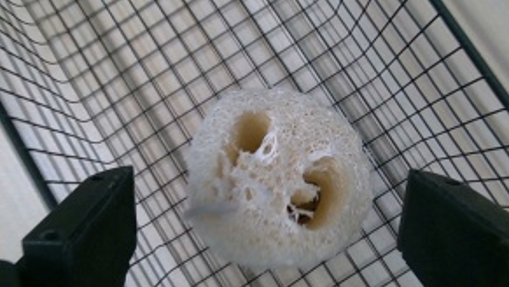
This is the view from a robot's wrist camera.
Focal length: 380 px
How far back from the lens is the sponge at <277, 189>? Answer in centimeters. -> ~11.8 centimeters
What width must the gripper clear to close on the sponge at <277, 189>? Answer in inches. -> ~2.3 inches
